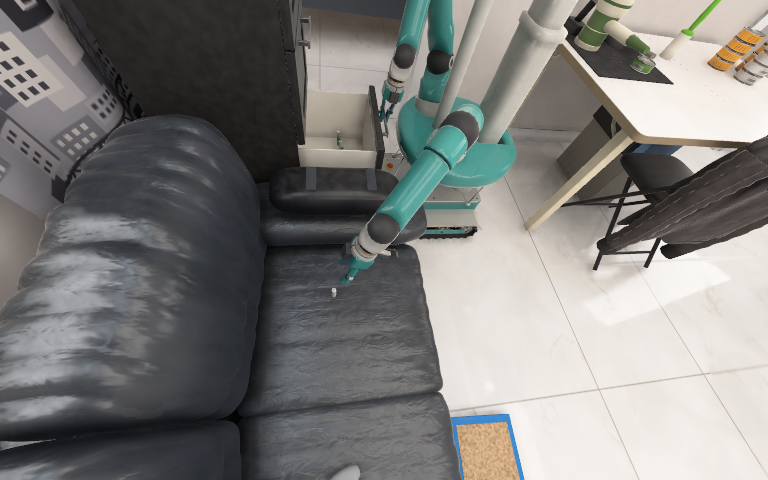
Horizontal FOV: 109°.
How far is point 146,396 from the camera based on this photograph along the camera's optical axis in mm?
401

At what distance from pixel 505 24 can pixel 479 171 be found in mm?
962

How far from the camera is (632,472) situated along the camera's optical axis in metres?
1.095

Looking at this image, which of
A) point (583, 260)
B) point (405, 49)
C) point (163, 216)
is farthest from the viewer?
point (583, 260)

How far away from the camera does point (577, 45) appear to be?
129.0cm

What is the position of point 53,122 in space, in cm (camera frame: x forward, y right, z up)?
(63.4, -75.5, 26.8)

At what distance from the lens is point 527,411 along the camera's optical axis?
3.778ft

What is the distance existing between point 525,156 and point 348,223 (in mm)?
1704

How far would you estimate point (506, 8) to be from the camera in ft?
4.530

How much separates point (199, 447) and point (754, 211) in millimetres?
1919

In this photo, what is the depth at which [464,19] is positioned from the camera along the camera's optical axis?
1401 millimetres

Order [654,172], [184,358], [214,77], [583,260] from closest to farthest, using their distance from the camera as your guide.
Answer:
[184,358], [214,77], [654,172], [583,260]

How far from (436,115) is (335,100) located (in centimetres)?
42.2

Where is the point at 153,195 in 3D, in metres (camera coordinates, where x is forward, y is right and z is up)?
(0.504, -0.419, 0.081)

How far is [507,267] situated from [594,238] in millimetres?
682

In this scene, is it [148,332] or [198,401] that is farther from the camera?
[198,401]

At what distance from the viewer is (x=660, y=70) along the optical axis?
1.302 meters

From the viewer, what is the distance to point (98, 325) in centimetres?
38.6

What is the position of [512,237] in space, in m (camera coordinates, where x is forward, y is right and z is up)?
(1.618, 0.750, 0.015)

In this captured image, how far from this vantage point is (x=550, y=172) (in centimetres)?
197.9

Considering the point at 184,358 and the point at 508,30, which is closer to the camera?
the point at 184,358

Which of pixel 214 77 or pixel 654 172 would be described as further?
pixel 654 172

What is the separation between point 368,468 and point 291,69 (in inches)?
39.83
